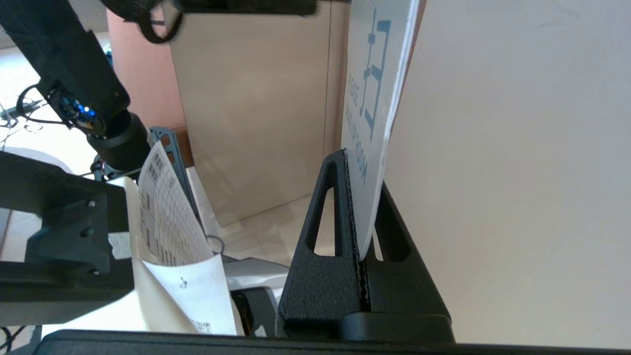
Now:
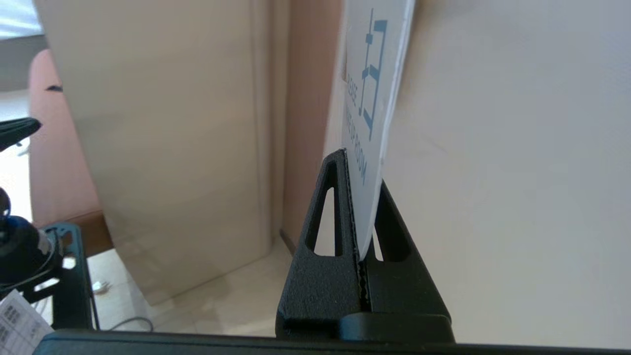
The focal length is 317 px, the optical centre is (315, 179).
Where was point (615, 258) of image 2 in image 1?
out of view
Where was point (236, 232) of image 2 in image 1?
[300, 162]
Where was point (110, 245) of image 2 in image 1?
[191, 162]
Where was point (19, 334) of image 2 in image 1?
[164, 181]
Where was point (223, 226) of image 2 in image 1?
[289, 154]
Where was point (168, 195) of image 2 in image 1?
[243, 117]
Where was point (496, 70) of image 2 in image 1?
out of view
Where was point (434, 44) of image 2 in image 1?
out of view
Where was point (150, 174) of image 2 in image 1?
[228, 92]
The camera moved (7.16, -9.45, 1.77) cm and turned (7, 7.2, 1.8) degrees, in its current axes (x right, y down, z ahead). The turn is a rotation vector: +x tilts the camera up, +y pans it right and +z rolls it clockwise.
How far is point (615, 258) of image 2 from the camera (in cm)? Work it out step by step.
Match in image 1: out of view, so can't triangulate
Estimated depth ≈ 21.7 cm
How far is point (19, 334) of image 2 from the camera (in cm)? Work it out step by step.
Match in image 1: (164, 181)
Lens distortion: small
Without the rotation = (164, 181) rotated by (-7, -7.2, -1.8) degrees = (111, 227)
Parallax in y = 227 - 334 = -107 px
Pixels from centre = 227 - 179 = 48 px
Depth = (focal length × move down - pixels from centre × move ahead) / parallax = (317 × (-9.45) - 48 × 1.77) / (-107) = (-2995.65 - 84.96) / (-107) = -3080.61 / (-107) = 28.8 cm
